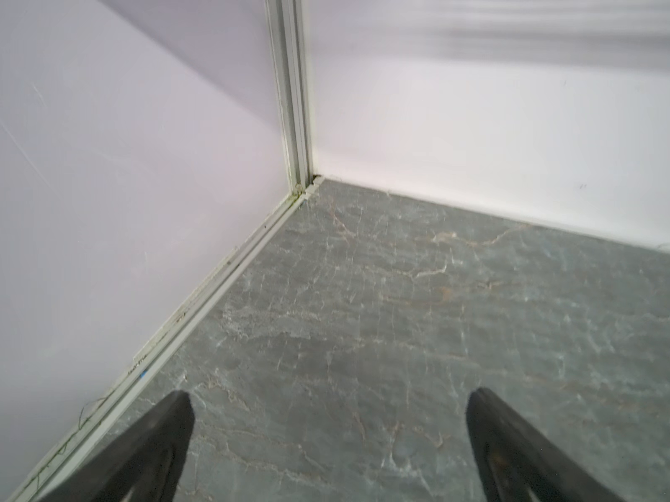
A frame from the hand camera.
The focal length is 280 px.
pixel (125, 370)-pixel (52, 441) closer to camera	Pixel (52, 441).
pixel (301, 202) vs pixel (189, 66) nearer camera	Pixel (189, 66).
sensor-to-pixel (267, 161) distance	0.44 m.
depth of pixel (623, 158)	0.34 m.
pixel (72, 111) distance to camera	0.21 m.
